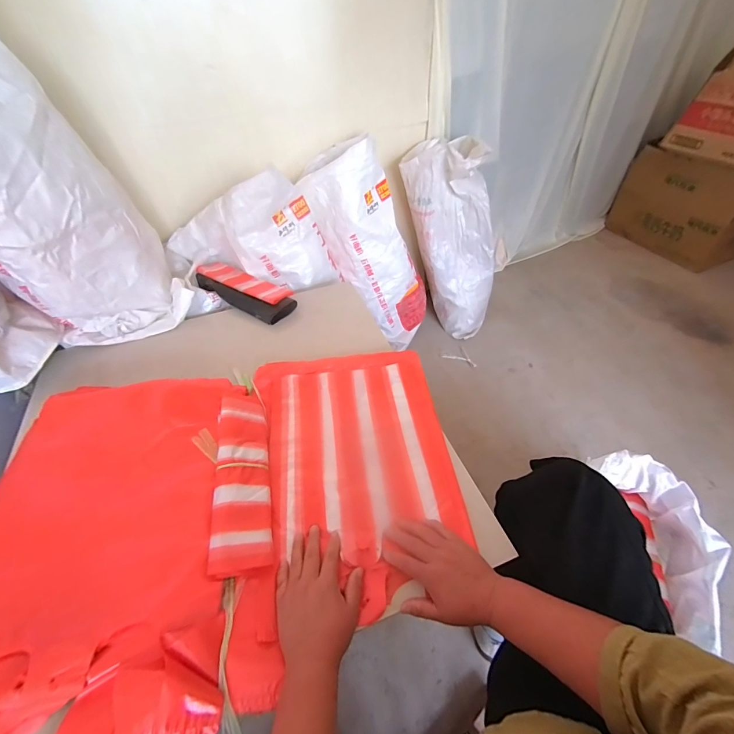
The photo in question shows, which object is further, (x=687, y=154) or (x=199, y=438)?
(x=687, y=154)

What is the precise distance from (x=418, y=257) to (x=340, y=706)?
1.38 metres

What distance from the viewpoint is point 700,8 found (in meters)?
1.35

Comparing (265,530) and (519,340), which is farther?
(519,340)

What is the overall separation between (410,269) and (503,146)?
758 millimetres

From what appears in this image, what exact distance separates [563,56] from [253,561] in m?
1.87

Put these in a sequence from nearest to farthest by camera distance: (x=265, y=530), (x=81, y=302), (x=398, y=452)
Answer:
(x=265, y=530)
(x=398, y=452)
(x=81, y=302)

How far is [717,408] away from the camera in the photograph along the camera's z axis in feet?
3.85

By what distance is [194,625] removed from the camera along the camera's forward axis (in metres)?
0.46

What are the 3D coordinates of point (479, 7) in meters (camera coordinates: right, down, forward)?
(0.334, -1.067, 1.054)

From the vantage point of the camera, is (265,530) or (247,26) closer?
(265,530)

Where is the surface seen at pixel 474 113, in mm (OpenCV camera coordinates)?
(370, -875, 1222)

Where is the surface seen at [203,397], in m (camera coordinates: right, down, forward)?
(-0.312, 0.058, 0.677)

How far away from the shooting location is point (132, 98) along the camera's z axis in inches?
34.49

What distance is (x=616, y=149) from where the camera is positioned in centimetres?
170.3

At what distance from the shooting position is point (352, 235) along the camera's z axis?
1.08m

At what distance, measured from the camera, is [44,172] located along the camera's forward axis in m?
0.62

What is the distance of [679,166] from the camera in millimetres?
1508

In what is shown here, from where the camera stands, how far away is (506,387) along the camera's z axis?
1297mm

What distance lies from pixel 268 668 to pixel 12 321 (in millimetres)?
824

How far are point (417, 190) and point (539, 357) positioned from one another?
2.421 ft

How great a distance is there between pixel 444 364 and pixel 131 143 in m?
1.16

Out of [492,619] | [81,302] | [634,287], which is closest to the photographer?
[492,619]
